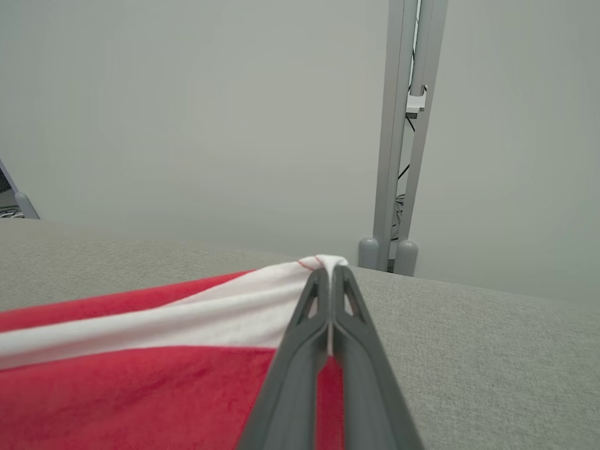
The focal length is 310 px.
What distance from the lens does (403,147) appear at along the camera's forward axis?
45.4cm

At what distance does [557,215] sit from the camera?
0.418 metres

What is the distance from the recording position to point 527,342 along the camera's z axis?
0.240 meters

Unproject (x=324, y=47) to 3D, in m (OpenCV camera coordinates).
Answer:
(0.033, -0.242, 0.418)

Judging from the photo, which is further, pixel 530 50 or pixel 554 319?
pixel 530 50

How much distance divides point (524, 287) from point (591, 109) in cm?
29.5

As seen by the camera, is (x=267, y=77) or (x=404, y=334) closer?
(x=404, y=334)

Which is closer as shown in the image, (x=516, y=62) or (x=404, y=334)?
(x=404, y=334)

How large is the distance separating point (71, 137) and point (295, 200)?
51.2 centimetres

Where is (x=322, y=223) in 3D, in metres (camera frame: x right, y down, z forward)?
(0.042, -0.003, 0.568)

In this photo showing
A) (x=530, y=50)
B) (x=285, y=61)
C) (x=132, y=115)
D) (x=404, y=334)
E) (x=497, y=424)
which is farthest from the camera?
(x=132, y=115)

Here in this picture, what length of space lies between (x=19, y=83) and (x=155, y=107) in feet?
1.136

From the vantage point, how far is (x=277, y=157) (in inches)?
20.90

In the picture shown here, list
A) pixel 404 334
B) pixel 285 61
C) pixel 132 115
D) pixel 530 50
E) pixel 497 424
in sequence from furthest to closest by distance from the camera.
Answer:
pixel 132 115 → pixel 285 61 → pixel 530 50 → pixel 404 334 → pixel 497 424

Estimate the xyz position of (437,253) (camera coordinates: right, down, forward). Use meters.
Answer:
(0.241, 0.051, 0.528)

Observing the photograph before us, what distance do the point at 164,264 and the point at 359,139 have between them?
31.7 centimetres

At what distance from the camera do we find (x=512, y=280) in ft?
1.637

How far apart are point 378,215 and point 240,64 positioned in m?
0.324

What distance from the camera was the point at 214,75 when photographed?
49.5 centimetres

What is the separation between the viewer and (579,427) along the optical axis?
17.8cm

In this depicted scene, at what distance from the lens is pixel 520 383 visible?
207 millimetres

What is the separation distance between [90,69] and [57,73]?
0.089 metres

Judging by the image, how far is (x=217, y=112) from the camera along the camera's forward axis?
52.8cm
